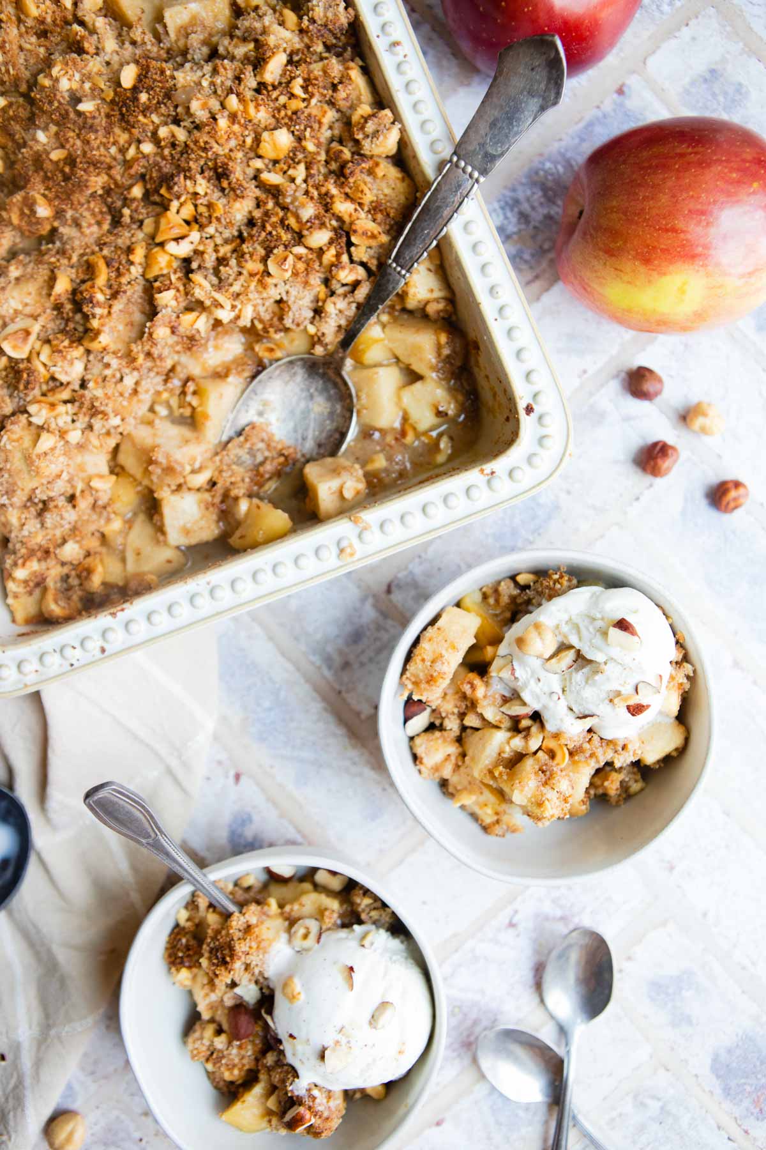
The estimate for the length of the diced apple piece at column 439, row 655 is 0.037 meters.
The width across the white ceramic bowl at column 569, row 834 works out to 0.127 meters.
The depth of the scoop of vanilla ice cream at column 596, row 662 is 0.447 meters.
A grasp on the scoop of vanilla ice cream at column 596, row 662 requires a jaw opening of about 0.063 meters.
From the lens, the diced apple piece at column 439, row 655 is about 0.460 meters away.
